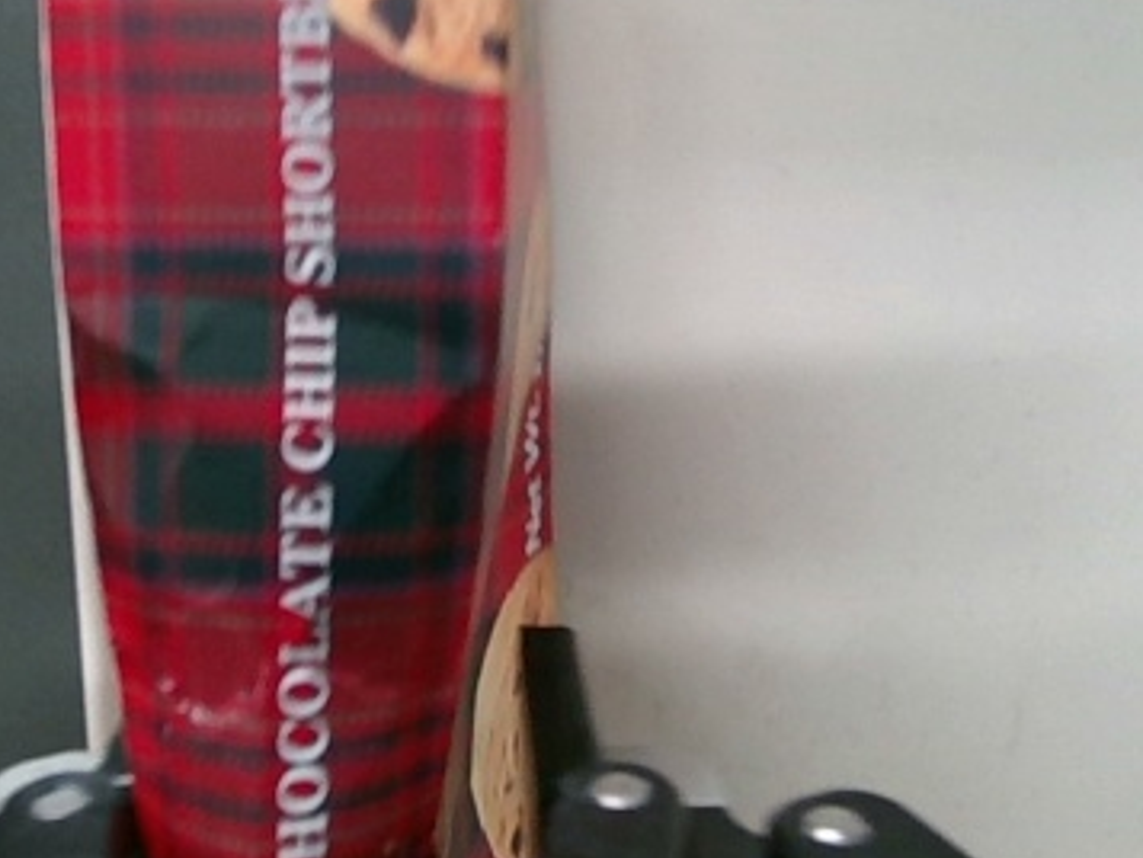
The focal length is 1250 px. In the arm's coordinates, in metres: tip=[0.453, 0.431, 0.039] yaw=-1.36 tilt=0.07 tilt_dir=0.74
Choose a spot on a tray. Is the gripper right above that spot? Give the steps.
Tray: at (987, 360)
Spot straight below the gripper: (358, 673)
Offset right in the picture ≈ 0.094 m
Offset up in the picture ≈ 0.036 m
Picture right, in the arm's axes = (cos(yaw), sin(yaw)) = (cos(-1.36), sin(-1.36)) = (0.209, -0.978)
Picture up, in the arm's axes = (-sin(yaw), cos(yaw)) = (0.978, 0.209)
Move = offset right × picture right + offset up × picture up = 0.094 × (0.209, -0.978) + 0.036 × (0.978, 0.209) = (0.055, -0.084) m
New position = tip + move = (0.453, 0.431) + (0.055, -0.084) = (0.508, 0.347) m
Length of the move = √(0.055² + (-0.084)²) = 0.100 m
Lined up (within 0.02 m)? 0.100 ≥ 0.02, so no
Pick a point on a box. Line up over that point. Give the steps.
Box: at (286, 392)
Spot straight below the gripper: (358, 673)
Offset right in the picture ≈ 0.001 m
Offset up in the picture ≈ 0.050 m
Picture right, in the arm's axes = (cos(yaw), sin(yaw)) = (cos(-1.36), sin(-1.36)) = (0.209, -0.978)
Picture up, in the arm's axes = (-sin(yaw), cos(yaw)) = (0.978, 0.209)
Move = offset right × picture right + offset up × picture up = 0.001 × (0.209, -0.978) + 0.050 × (0.978, 0.209) = (0.049, 0.009) m
New position = tip + move = (0.453, 0.431) + (0.049, 0.009) = (0.502, 0.440) m
Length of the move = √(0.049² + 0.009²) = 0.050 m
Lined up already (within 0.02 m)? 0.050 ≥ 0.02, so no
